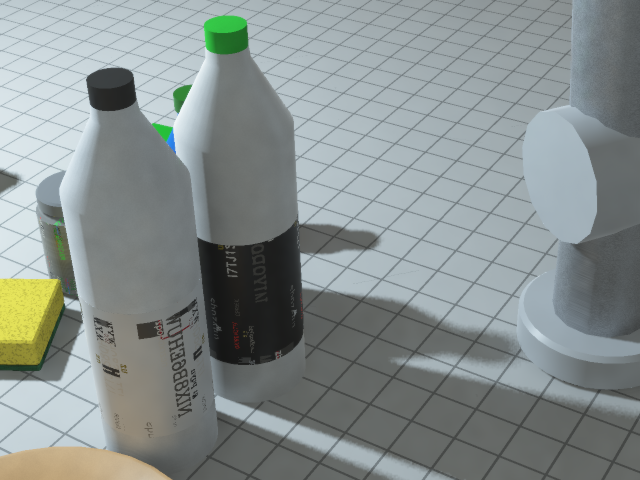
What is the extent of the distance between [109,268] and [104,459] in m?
0.173

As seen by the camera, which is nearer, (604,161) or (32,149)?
(604,161)

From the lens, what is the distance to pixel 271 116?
32.03 inches

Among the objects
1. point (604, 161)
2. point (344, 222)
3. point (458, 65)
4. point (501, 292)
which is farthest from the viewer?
point (458, 65)

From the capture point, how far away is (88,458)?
858 millimetres

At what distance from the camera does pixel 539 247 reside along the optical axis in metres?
1.103

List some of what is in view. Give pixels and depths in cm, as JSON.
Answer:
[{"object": "bottle", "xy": [244, 218], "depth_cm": 83.4}]

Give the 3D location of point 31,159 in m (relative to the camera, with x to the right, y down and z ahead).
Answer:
(-0.319, -0.089, 1.273)

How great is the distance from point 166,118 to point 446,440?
607 millimetres

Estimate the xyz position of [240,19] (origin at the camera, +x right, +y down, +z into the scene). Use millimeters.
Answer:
(-55, -154, 801)

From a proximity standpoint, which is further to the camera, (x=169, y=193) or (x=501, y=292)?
(x=501, y=292)

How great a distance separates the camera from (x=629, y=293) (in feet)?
2.992

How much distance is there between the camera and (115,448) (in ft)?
2.855

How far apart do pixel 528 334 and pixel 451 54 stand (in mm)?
598

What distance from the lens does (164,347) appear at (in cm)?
80.5

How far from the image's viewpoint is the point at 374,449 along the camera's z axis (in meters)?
0.886

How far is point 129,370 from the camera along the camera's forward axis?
812 mm

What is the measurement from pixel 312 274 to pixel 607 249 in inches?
11.75
